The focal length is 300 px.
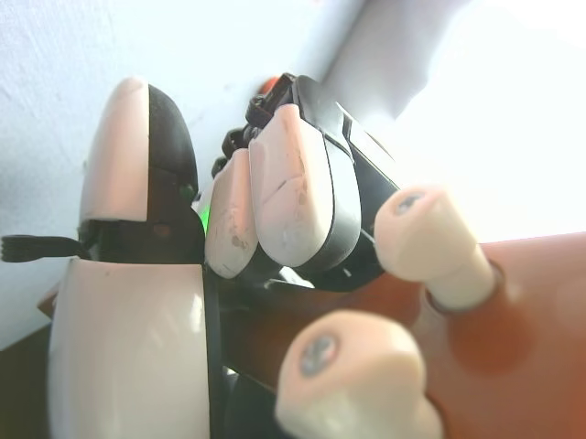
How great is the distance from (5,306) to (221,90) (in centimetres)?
41.8

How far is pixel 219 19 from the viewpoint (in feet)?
0.804

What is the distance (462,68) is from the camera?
331 millimetres

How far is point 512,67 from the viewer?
30.9 centimetres

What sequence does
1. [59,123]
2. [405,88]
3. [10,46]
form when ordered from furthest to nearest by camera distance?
1. [405,88]
2. [59,123]
3. [10,46]

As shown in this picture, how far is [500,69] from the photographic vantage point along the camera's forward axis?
315mm

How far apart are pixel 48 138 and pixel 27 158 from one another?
2.5cm

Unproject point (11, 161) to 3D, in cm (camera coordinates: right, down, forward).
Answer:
(-23.0, -5.5, 22.4)

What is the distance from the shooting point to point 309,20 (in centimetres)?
31.8

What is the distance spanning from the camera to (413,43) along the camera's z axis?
341 mm

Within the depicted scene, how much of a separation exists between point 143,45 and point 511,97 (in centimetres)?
35.7

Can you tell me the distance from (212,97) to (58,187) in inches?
6.75

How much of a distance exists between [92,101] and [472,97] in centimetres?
37.4

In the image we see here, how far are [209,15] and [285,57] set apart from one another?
123 millimetres

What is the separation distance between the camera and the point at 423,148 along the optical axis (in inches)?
16.16

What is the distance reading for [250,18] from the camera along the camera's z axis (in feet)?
0.869

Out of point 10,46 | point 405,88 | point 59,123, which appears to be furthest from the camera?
point 405,88

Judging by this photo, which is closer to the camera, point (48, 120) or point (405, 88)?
point (48, 120)

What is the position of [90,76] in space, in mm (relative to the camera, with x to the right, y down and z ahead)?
(-159, -112, 211)

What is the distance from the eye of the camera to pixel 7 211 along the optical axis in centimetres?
26.3

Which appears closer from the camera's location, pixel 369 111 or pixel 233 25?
pixel 233 25

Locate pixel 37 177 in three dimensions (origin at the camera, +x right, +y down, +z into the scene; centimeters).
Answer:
(-23.7, -4.8, 25.4)
